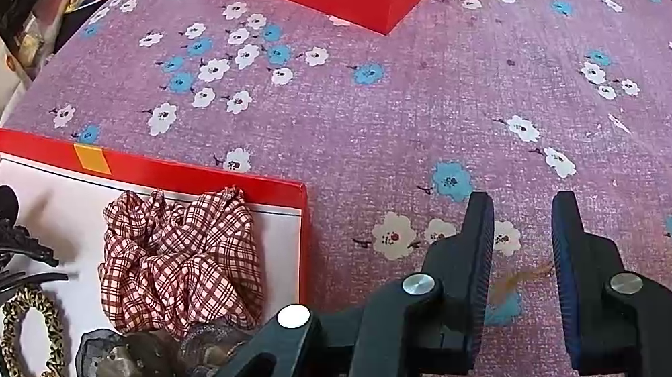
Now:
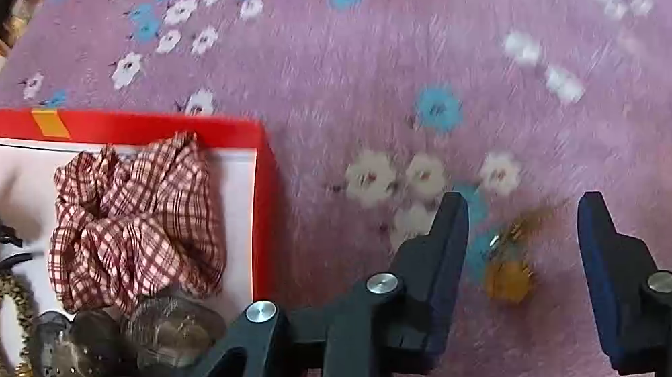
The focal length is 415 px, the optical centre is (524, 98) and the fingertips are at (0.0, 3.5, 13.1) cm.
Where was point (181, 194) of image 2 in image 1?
[230, 240]
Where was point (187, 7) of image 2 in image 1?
[220, 67]
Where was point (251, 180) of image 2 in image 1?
[296, 234]
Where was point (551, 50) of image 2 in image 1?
[550, 129]
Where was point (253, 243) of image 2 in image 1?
[299, 288]
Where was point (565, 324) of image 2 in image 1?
[557, 363]
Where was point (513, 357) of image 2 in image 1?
out of view
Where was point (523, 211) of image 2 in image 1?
[523, 270]
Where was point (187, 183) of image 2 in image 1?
[236, 231]
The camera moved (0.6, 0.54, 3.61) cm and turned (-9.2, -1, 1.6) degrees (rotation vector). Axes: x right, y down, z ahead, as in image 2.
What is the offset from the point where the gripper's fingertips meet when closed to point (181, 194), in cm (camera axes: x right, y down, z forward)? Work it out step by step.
Same point in image 1: (230, 240)
Lens distortion: too large to triangulate
Depth ≈ 11.1 cm
Right of the camera ≈ -12.7 cm
Down from the camera ≈ 3.6 cm
From the fingertips = (right, down, depth) − fingertips = (-12.7, 3.6, 11.1) − (0.0, 3.5, 13.1) = (-12.7, 0.1, -2.0) cm
Would closing now pinch that exact spot? no
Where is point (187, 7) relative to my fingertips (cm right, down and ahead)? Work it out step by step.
Same point in image 1: (220, 67)
Lens distortion: too large to triangulate
Depth ≈ 20.3 cm
Right of the camera ≈ -22.4 cm
Down from the camera ≈ -6.1 cm
From the fingertips = (right, down, depth) − fingertips = (-22.4, -6.1, 20.3) − (0.0, 3.5, 13.1) = (-22.4, -9.6, 7.2) cm
Would closing now pinch that exact spot? no
